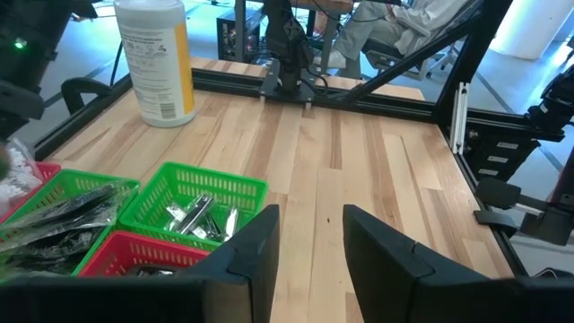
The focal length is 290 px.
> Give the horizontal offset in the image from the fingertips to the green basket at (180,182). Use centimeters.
16.8 cm left
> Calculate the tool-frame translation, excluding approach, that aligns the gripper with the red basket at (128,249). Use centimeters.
19.0 cm left / 14.5 cm down
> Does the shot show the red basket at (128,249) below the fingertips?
yes
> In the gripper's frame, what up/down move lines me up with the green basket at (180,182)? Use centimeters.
11.3 cm down
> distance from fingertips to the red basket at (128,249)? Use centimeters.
approximately 29.5 cm
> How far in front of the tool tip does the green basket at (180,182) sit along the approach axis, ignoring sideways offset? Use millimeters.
approximately 288 mm
